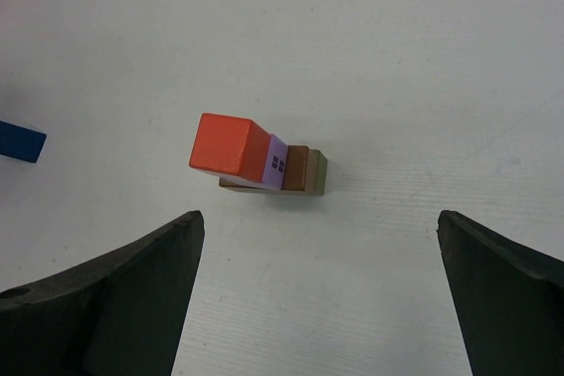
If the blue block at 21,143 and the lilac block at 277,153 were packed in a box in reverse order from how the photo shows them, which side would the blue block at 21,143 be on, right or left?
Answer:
right
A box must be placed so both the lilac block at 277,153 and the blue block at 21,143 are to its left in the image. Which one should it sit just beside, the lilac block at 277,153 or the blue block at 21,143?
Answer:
the lilac block
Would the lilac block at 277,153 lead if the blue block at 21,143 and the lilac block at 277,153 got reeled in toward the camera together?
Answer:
yes
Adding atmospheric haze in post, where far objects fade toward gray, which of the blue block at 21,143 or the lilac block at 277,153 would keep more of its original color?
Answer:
the lilac block
